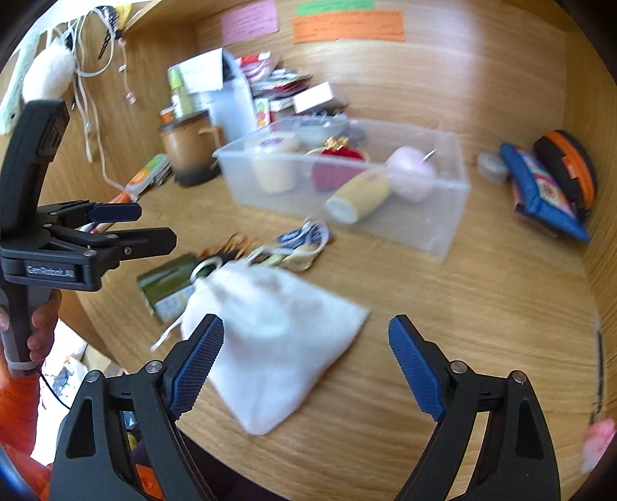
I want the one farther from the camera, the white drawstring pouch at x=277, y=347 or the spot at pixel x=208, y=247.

spot at pixel x=208, y=247

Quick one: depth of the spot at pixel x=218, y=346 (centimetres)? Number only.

10.3

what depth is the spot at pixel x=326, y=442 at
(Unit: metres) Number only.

0.106

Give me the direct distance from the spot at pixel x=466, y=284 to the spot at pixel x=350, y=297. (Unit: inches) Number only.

4.2

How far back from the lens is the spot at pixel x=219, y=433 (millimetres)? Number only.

111

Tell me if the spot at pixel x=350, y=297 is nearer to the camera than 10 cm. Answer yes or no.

No

